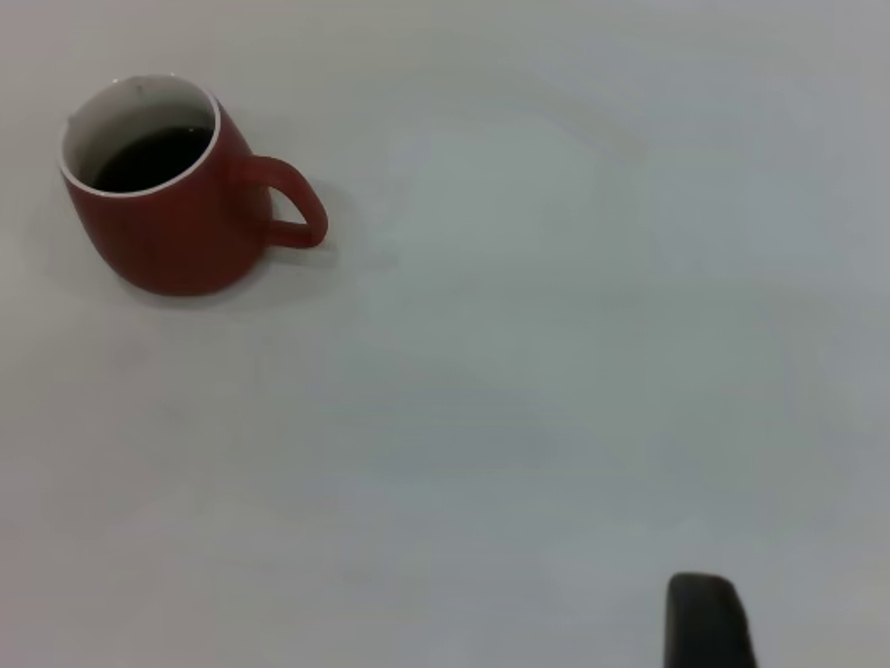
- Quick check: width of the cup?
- ~9.1 cm
